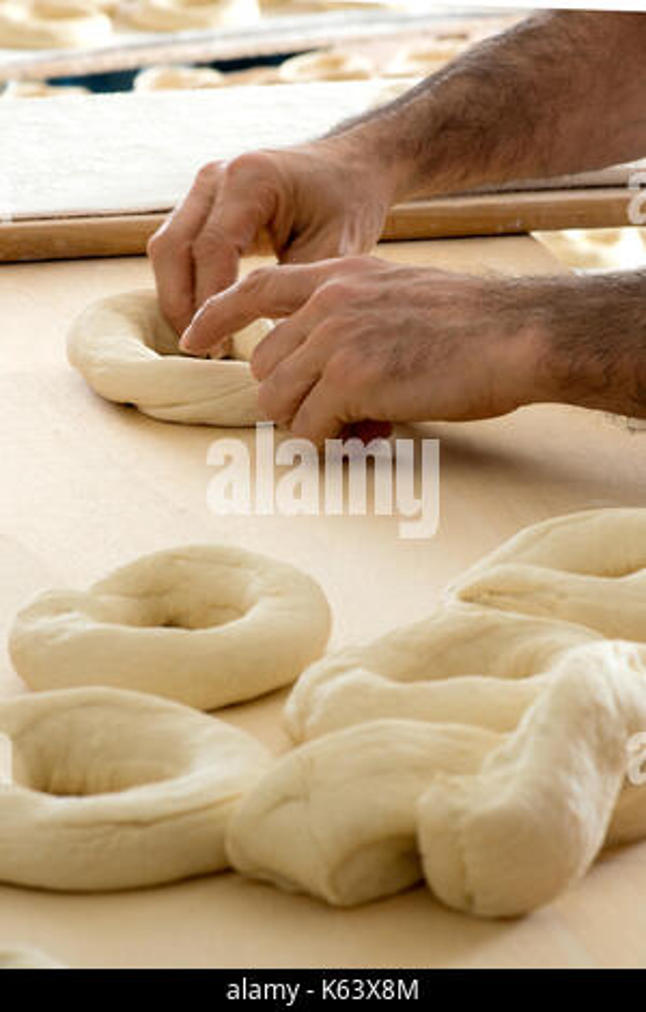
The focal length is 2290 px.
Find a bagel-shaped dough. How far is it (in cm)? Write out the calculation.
Location: (177, 627)
Edge pixels: (9, 644), (328, 614)
Size in pixels = √((328 - 9)² + (644 - 614)²) = 320 px
Actual size ≈ 12.5 cm
Distance = focal length × actual size / size in pixels = 2290 × 12.5 / 320 = 89.5 cm
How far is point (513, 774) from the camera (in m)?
0.78
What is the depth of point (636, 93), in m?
1.34
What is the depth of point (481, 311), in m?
1.05
